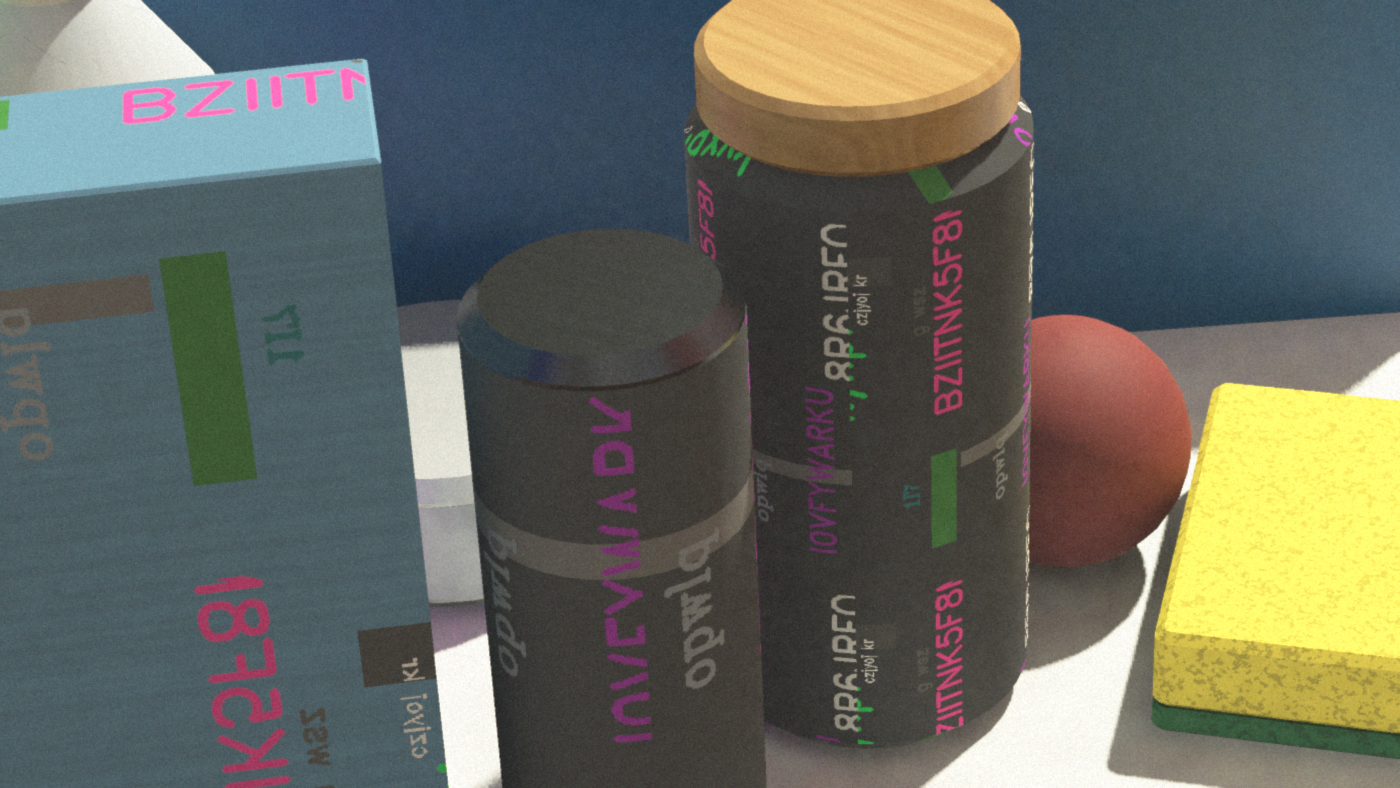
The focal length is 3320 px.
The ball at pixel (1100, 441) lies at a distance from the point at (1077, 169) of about 114 mm.
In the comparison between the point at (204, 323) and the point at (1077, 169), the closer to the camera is the point at (204, 323).
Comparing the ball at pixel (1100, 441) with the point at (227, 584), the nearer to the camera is the point at (227, 584).
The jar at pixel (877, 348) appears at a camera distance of 642 mm.
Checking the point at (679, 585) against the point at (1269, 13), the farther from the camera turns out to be the point at (1269, 13).
